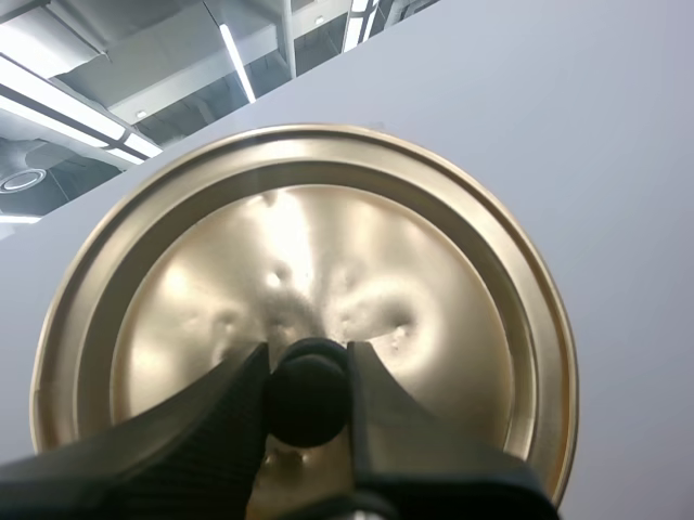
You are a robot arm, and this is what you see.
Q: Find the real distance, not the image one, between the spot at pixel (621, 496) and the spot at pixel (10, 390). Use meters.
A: 0.561
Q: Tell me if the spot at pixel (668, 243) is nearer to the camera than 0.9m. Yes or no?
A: yes
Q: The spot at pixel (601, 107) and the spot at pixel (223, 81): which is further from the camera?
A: spot at pixel (223, 81)
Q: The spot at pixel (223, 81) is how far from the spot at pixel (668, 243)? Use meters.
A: 1.730
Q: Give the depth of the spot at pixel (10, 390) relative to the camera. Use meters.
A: 0.359
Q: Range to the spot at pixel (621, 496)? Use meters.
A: 0.397
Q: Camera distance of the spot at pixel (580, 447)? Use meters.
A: 0.391
